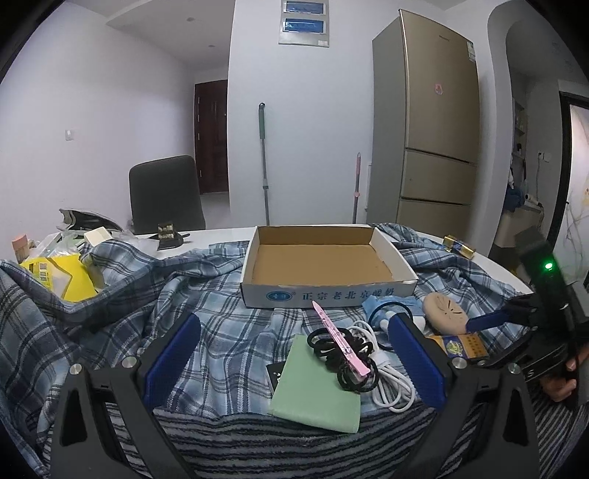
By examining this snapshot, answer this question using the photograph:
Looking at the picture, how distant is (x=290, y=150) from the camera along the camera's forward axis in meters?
1.347

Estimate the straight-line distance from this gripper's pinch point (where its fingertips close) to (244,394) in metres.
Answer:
0.103

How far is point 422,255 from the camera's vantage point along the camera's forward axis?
0.367m

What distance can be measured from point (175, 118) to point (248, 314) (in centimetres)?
360.0

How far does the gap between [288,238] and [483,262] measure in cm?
48.1

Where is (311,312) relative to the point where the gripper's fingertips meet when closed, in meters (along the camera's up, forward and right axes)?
(-0.047, 0.153, 0.022)

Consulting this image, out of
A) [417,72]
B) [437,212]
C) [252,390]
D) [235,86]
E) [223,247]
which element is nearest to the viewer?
[252,390]

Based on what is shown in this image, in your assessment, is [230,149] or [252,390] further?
[230,149]

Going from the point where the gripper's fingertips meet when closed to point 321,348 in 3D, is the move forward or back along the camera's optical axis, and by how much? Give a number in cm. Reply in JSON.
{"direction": "forward", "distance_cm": 5.6}

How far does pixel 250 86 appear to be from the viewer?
1138 millimetres

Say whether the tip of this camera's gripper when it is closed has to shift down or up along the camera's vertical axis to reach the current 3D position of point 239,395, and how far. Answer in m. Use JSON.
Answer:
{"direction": "down", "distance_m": 0.089}

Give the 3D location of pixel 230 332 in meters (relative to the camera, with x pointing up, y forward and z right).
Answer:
(-0.098, 0.245, -0.075)

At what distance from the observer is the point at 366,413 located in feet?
0.490

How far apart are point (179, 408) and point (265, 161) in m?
1.416

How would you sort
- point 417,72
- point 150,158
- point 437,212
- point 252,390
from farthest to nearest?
point 150,158
point 437,212
point 417,72
point 252,390

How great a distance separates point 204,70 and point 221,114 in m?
1.017

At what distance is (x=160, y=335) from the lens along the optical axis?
0.210 m

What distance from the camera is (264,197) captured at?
1.462 meters

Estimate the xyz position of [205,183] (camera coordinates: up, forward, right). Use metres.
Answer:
(1.220, 3.872, -1.665)

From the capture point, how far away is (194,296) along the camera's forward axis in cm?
28.7

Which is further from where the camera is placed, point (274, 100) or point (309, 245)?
point (274, 100)

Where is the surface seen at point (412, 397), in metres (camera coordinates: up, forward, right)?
(-0.136, 0.153, 0.108)

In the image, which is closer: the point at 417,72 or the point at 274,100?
the point at 417,72

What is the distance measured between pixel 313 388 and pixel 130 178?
1116mm

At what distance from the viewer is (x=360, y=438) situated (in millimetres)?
112

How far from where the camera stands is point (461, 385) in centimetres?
4.9

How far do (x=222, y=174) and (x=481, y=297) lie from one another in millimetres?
4140
